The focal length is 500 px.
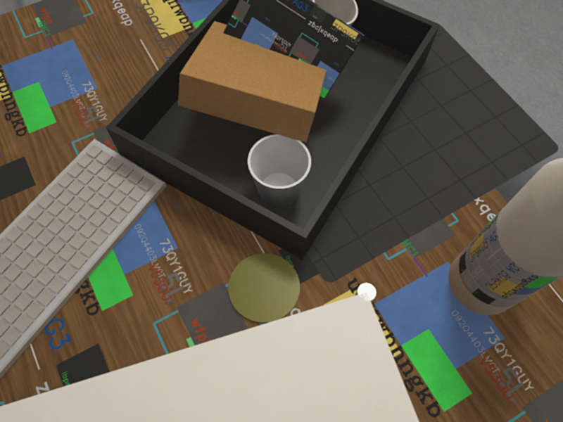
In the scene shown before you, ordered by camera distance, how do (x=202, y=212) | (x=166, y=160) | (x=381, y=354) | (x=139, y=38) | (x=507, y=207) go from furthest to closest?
(x=139, y=38)
(x=202, y=212)
(x=166, y=160)
(x=507, y=207)
(x=381, y=354)

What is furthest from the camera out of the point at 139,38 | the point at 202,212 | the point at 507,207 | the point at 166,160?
the point at 139,38

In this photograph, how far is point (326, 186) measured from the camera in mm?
700

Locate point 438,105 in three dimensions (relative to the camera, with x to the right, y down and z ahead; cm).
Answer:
(24.0, -16.3, 76.8)

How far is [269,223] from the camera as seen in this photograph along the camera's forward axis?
61.2 cm

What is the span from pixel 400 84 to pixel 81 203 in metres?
0.46

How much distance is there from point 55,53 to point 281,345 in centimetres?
68.3

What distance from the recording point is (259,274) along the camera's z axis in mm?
642

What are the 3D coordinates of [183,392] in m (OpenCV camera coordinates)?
(-0.063, 0.117, 0.322)

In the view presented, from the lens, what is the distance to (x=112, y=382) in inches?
12.74

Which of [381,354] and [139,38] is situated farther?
[139,38]

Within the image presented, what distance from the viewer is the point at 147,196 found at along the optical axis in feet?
2.22

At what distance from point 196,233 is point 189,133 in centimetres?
15.9

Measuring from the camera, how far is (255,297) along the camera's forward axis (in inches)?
24.74

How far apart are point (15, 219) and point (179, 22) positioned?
41.3 cm

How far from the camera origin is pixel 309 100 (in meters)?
0.62

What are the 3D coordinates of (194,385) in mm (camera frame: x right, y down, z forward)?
(-56, 113, 324)

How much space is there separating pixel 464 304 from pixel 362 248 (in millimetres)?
143

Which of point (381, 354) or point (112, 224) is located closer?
point (381, 354)

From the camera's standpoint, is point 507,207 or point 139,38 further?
point 139,38

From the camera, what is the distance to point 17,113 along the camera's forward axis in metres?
0.75

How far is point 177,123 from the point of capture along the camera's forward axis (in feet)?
2.44

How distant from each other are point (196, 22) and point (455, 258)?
559mm
